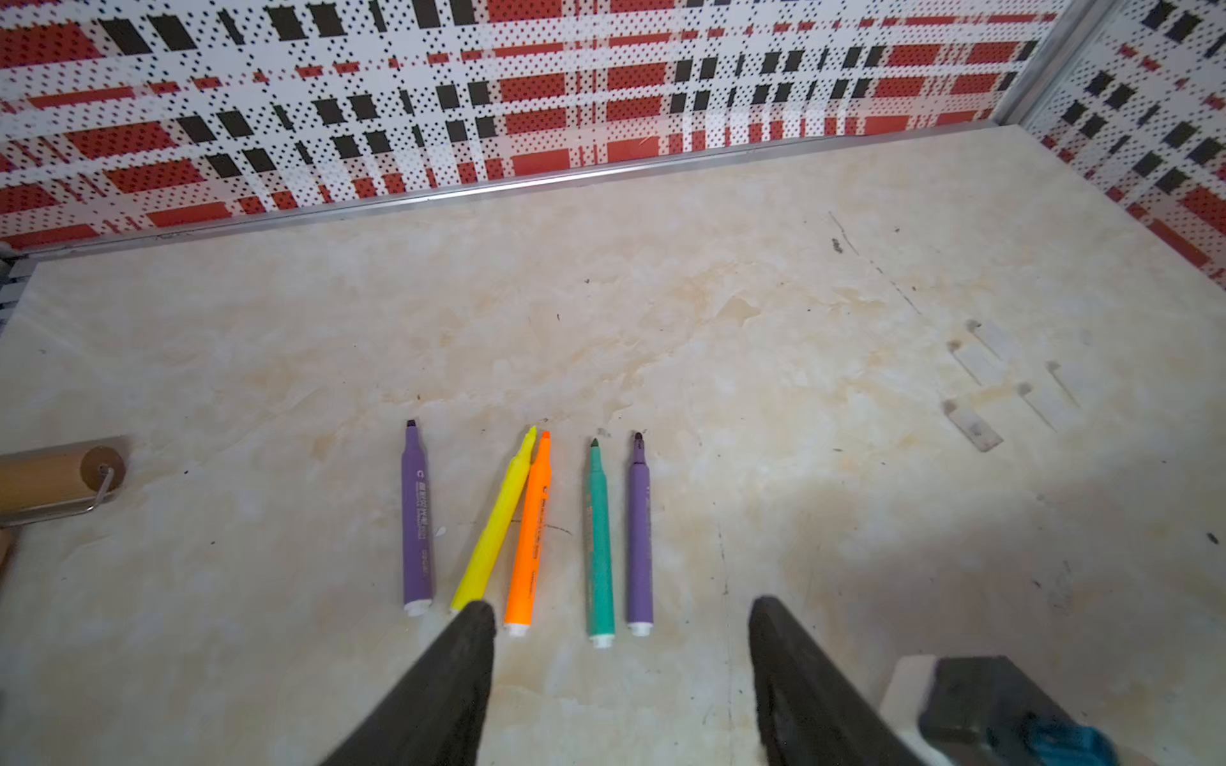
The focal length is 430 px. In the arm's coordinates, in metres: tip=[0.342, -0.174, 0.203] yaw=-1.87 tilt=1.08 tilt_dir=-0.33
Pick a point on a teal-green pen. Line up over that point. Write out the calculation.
Teal-green pen: at (602, 623)
Spot straight below the gripper: (603, 669)
Offset right in the picture ≈ -0.001 m
Offset up in the picture ≈ 0.021 m
Picture right, in the arm's axes = (cos(yaw), sin(yaw)) = (cos(-1.87), sin(-1.87)) = (-0.295, -0.956)
Picture up, in the arm's axes = (-sin(yaw), cos(yaw)) = (0.956, -0.295)
Move = offset right · picture right + offset up · picture up = -0.001 · (-0.295, -0.956) + 0.021 · (0.956, -0.295) = (0.020, -0.005) m
Goal = tip + move = (0.342, -0.174) + (0.020, -0.005) = (0.362, -0.179) m
Distance to move = √(0.020² + (-0.005)²) = 0.021 m
Already lined up (within 0.02 m)? 0.021 ≥ 0.02, so no
